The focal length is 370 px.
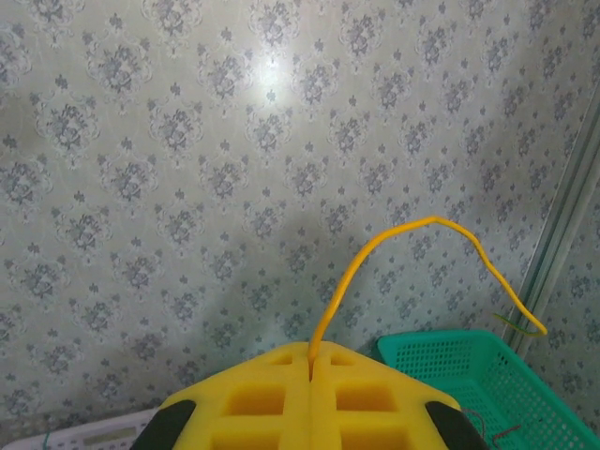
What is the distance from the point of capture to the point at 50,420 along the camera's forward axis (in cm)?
54.6

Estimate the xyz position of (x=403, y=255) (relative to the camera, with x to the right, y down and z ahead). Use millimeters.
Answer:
(175, 53, 651)

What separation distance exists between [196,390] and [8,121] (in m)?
0.457

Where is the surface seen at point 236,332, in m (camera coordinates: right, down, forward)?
(-0.110, 0.173, 0.597)

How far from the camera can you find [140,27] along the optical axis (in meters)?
0.394

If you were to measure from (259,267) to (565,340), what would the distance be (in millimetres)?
659

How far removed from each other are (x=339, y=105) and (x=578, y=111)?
1.538 feet

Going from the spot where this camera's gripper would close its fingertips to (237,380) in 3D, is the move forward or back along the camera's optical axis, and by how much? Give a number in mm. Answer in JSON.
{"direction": "back", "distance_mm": 21}

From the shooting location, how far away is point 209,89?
1.448 feet

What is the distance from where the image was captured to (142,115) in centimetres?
42.9

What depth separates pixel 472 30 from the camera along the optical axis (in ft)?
1.714

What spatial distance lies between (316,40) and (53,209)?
0.381 meters

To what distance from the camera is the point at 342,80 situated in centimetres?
49.0

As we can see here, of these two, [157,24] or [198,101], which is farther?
[198,101]

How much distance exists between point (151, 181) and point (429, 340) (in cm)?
58.4

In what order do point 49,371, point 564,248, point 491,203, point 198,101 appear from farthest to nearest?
point 564,248, point 491,203, point 49,371, point 198,101

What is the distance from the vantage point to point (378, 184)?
0.574 m

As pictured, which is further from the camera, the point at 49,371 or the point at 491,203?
the point at 491,203

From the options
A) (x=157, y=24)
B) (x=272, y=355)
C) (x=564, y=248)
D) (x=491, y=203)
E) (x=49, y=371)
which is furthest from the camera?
(x=564, y=248)

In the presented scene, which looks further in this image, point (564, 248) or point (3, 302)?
point (564, 248)

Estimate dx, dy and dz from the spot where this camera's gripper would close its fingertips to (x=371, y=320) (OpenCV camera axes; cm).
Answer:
(12.4, 14.2, 59.6)

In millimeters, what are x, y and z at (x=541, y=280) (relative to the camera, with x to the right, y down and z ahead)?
(502, 117, 772)

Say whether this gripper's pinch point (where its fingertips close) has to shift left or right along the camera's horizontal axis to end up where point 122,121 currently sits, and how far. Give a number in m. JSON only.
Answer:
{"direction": "left", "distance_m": 0.213}

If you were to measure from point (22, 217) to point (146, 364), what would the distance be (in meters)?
0.276

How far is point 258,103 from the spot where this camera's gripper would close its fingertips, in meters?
0.423

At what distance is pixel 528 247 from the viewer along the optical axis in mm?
757

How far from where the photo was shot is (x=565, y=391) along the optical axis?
754 mm
